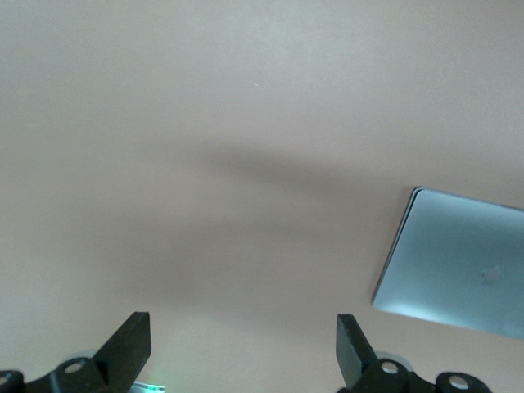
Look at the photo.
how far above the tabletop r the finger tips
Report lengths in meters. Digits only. 0.307
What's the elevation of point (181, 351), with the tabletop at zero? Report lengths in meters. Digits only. 0.000
